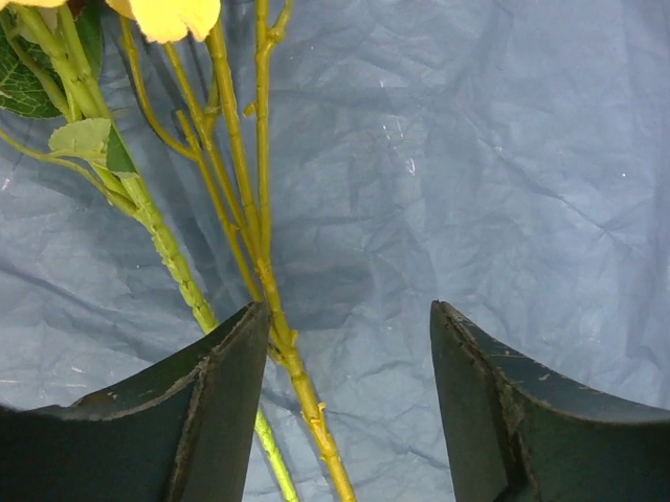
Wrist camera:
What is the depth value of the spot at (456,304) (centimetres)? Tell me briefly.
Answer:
Approximately 18.5 centimeters.
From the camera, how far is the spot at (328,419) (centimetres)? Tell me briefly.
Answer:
It's about 18.3 centimeters away.
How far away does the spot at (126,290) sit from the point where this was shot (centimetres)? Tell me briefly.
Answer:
It's about 15.1 centimeters away.
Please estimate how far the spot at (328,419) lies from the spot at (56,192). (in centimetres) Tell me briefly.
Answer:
It comes to 12.7 centimeters.
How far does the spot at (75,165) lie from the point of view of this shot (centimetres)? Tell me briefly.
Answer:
It's about 13.7 centimeters away.
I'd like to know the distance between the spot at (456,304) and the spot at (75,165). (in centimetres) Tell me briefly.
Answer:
I get 14.5 centimeters.
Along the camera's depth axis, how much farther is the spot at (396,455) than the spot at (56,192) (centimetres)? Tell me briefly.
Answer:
5.7 centimeters, approximately.
